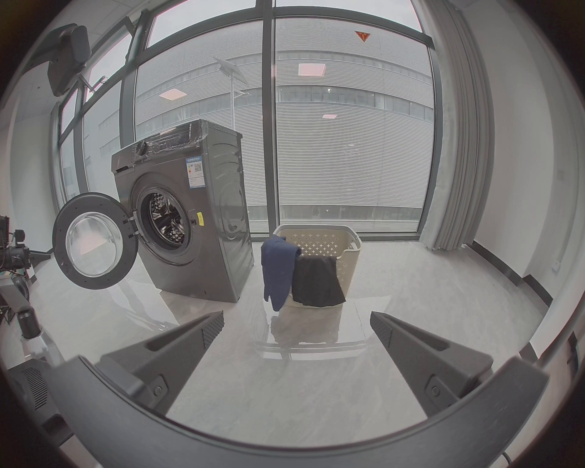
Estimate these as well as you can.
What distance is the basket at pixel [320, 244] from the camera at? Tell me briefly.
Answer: Looks like 84.0 centimetres.
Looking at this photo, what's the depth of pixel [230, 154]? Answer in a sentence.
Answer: It's roughly 65.1 centimetres from the lens.
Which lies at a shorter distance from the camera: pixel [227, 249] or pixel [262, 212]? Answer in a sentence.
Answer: It looks like pixel [227, 249] is nearer.
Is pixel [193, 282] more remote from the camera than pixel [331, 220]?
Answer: No.
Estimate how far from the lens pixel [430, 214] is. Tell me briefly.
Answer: 110.4 centimetres from the camera.
